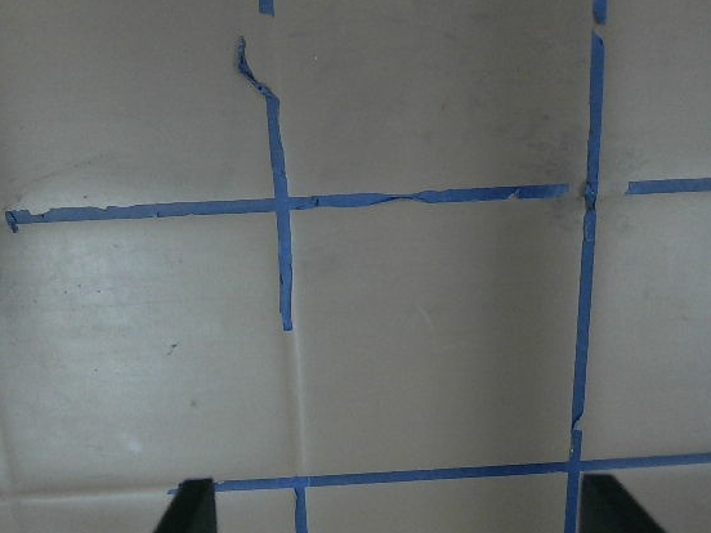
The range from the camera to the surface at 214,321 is 472 mm.
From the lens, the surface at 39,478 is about 499 mm away.
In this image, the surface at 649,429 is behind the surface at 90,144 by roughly 72 mm.
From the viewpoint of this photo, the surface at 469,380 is 493 mm away.
